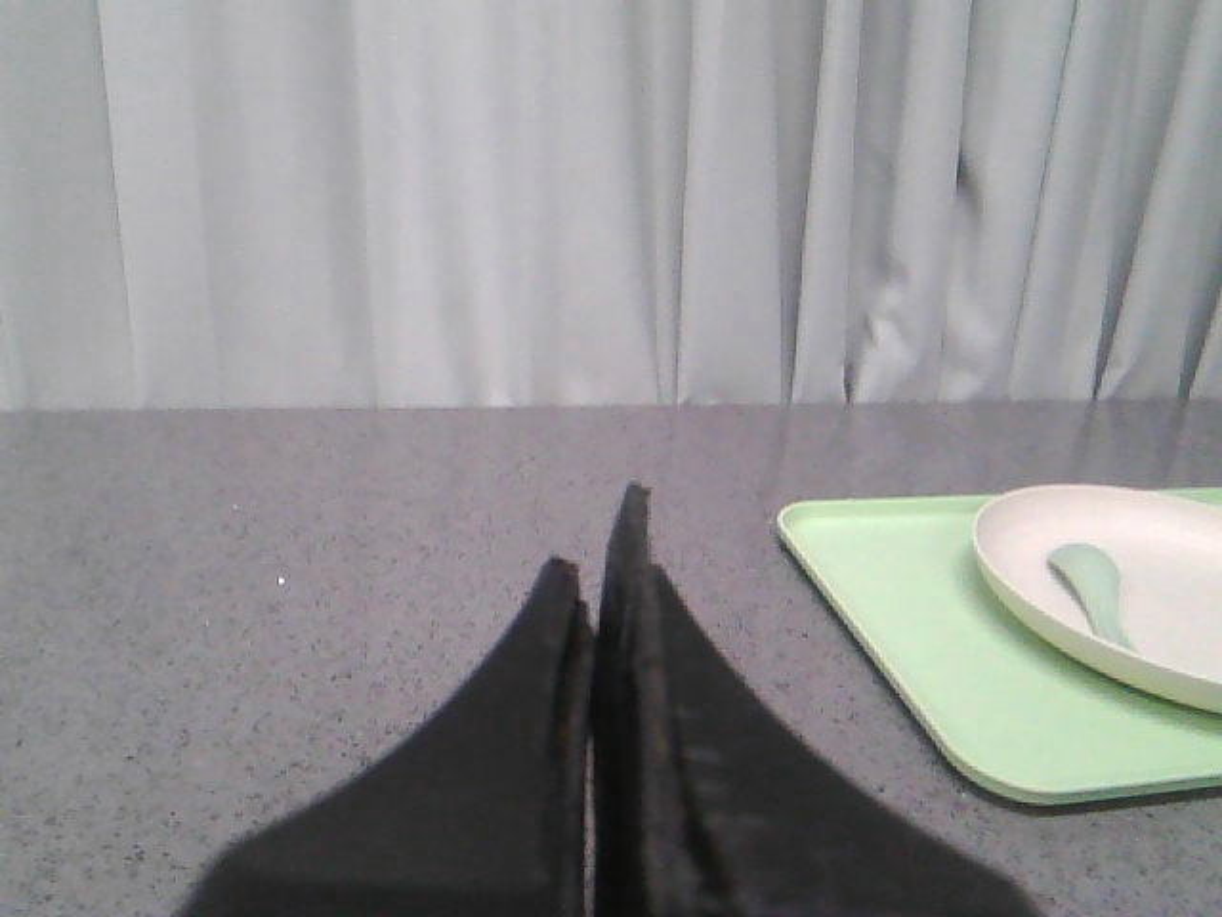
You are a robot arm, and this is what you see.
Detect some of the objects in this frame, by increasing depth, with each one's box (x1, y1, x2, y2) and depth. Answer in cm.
green cutting board: [777, 497, 1222, 804]; 43.8 cm
green spoon: [1046, 543, 1132, 650]; 53.7 cm
white curtain: [0, 0, 1222, 407]; 71.5 cm

